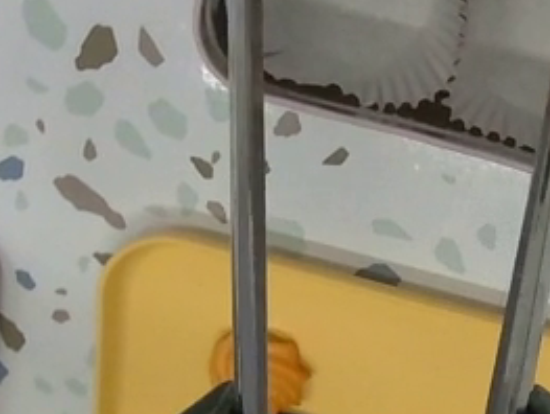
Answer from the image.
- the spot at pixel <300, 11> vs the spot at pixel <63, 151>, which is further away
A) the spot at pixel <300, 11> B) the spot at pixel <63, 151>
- B) the spot at pixel <63, 151>
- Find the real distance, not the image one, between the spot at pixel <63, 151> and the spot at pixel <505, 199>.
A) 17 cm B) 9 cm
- A) 17 cm
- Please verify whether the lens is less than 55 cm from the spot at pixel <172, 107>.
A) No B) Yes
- B) Yes
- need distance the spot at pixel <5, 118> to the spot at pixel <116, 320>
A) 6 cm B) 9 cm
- B) 9 cm
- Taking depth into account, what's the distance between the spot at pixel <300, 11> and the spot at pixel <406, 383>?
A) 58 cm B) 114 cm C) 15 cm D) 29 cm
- C) 15 cm
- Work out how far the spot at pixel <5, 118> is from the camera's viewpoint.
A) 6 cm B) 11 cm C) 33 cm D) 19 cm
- C) 33 cm
